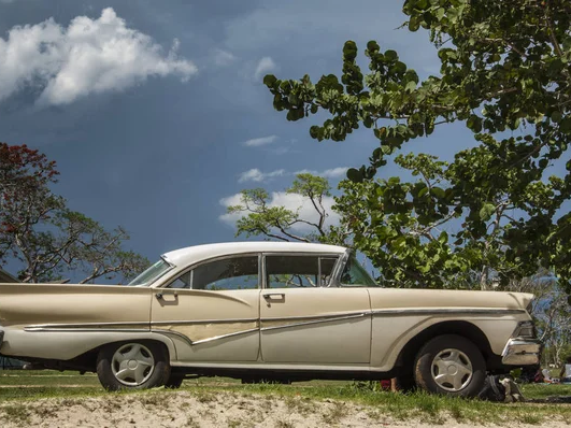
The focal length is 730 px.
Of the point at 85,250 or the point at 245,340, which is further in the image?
the point at 85,250

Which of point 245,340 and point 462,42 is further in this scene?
point 462,42

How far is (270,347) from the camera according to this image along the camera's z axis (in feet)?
25.0

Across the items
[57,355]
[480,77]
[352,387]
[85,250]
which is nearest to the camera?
[57,355]

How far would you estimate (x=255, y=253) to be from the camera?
8.00 metres

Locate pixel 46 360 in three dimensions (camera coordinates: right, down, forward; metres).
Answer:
(-2.53, 1.55, 7.72)

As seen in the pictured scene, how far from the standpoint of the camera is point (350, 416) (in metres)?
6.86

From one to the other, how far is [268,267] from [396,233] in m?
5.08

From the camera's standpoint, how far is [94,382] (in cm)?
1899

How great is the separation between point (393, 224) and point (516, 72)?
410 centimetres

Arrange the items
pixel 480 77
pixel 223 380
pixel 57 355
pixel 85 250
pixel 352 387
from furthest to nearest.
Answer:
1. pixel 85 250
2. pixel 223 380
3. pixel 352 387
4. pixel 480 77
5. pixel 57 355

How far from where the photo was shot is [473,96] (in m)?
9.03

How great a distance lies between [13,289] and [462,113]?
6.11 m

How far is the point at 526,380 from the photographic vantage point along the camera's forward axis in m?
22.9

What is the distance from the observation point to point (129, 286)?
771 cm

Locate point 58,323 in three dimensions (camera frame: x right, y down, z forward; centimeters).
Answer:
(-235, 113, 755)

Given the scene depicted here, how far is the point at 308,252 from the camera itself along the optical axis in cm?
799

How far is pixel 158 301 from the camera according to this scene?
764cm

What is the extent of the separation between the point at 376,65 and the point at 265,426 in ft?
16.4

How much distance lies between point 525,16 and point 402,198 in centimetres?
305

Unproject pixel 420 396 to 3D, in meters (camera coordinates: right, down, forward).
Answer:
(1.38, 1.85, 7.38)

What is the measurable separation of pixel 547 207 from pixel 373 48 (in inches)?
166
